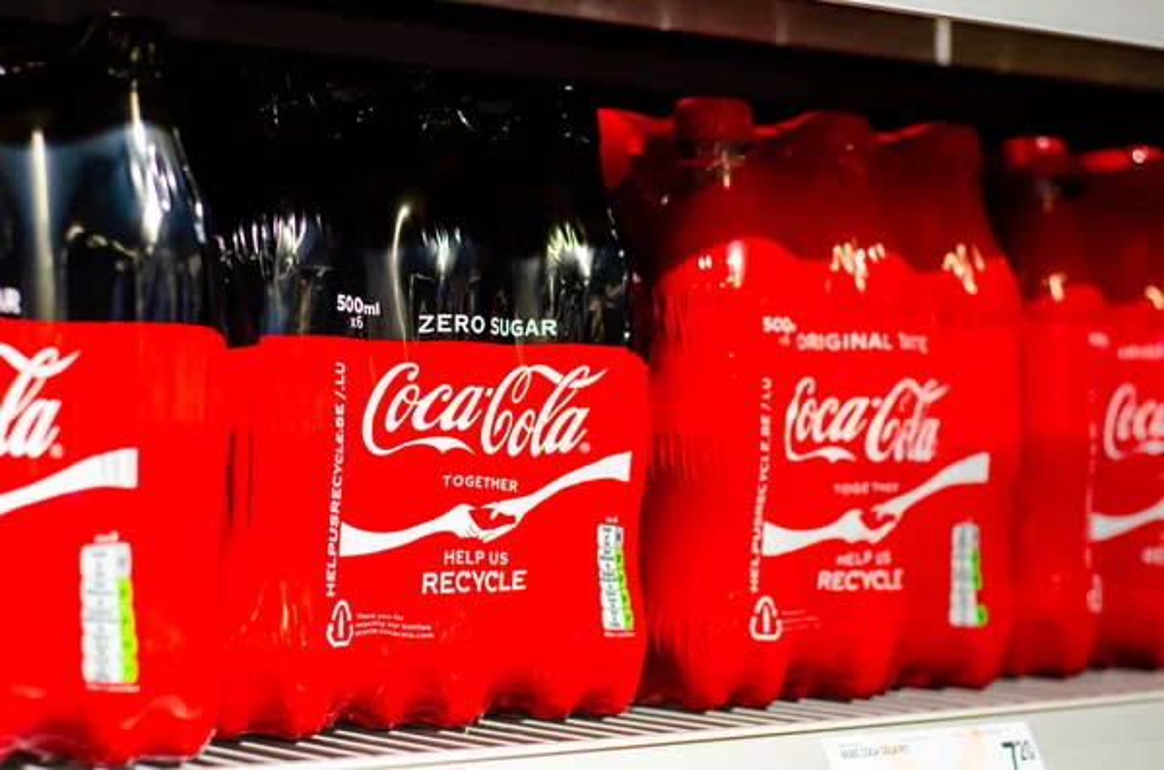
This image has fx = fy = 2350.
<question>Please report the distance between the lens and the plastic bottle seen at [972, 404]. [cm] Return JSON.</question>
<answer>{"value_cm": 94.4}</answer>
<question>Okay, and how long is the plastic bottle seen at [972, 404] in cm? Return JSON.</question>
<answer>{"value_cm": 22.5}</answer>
